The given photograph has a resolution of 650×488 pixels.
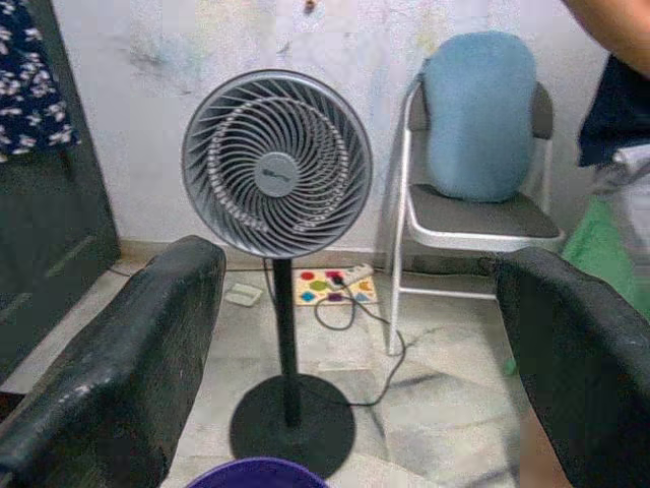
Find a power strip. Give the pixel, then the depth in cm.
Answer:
(355, 275), 142.3 cm

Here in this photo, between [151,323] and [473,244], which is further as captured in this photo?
[473,244]

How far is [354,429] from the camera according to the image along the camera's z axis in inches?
36.67

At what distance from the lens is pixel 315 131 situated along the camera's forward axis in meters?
0.535

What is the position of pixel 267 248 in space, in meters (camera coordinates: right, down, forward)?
(-0.080, 0.009, 0.590)

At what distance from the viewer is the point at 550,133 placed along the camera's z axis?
1.082 metres

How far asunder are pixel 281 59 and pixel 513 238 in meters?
0.789

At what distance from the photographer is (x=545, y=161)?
110.8 centimetres

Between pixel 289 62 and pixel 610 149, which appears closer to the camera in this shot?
pixel 610 149

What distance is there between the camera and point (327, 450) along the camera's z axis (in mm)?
884

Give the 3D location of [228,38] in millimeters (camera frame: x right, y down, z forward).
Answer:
(-271, -576, 1166)

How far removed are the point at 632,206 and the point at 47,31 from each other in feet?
4.687

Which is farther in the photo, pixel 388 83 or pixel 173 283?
pixel 388 83

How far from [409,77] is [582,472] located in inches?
48.63

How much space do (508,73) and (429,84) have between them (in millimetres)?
197

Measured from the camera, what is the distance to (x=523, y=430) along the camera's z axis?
942 millimetres

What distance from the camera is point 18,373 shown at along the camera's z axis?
1.061 meters

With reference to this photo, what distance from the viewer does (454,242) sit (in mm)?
972
